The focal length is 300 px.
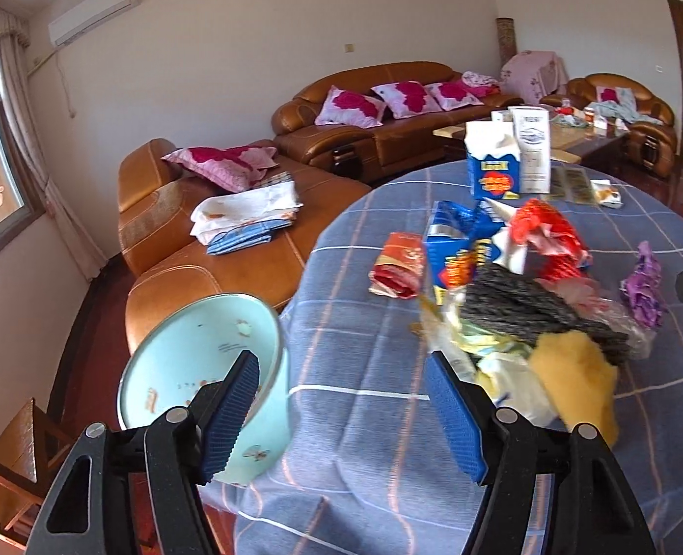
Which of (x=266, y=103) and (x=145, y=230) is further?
(x=266, y=103)

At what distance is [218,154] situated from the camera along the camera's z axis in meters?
1.39

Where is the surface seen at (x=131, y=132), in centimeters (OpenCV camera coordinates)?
(-174.8, -121.5, 186.6)

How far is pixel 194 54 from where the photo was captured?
1.80 m

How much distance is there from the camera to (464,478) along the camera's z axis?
0.14m

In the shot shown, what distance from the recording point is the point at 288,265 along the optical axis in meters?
0.89

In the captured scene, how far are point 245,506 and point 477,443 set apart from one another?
33.4 cm

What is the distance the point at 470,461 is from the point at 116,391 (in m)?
1.64

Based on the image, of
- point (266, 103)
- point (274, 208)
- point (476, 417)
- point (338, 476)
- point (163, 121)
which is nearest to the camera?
point (476, 417)

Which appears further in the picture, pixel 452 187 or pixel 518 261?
pixel 452 187

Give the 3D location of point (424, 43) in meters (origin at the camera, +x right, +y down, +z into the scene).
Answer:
(0.933, -2.627, 2.568)

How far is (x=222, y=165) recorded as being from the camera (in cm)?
135.6

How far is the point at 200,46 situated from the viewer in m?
1.79

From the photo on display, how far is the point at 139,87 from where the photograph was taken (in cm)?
171.9

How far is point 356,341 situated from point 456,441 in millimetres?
171

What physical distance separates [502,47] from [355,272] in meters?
4.77

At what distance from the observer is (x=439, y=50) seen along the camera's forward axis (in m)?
2.67
